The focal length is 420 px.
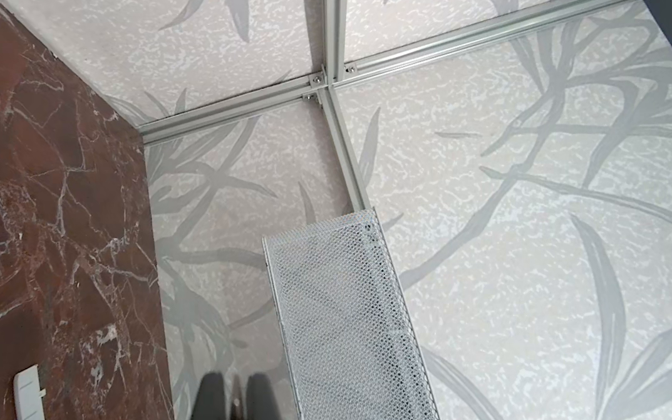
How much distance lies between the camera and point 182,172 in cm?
77.8

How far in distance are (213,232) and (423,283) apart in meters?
0.36

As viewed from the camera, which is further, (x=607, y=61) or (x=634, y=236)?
(x=607, y=61)

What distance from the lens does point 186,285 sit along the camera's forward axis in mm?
738

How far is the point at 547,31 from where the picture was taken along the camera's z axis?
846 millimetres

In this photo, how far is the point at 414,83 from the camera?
0.82 metres

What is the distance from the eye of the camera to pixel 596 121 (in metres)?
0.81

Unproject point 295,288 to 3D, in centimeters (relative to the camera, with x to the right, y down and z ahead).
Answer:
(-7.0, 11.4, 69.3)

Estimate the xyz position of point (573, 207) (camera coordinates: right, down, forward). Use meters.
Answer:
(0.367, -0.011, 0.785)

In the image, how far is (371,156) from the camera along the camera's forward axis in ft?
2.60

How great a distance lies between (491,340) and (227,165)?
0.51 m

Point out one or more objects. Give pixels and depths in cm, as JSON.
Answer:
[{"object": "battery cover", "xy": [27, 402], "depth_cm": 32.7}]

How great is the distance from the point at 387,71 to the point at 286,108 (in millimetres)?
200

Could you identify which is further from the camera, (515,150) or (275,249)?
(515,150)

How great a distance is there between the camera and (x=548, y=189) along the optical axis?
0.79 metres

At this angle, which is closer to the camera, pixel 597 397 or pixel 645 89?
pixel 597 397

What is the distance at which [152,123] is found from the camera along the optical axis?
29.95 inches

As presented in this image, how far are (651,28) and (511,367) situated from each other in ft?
1.98
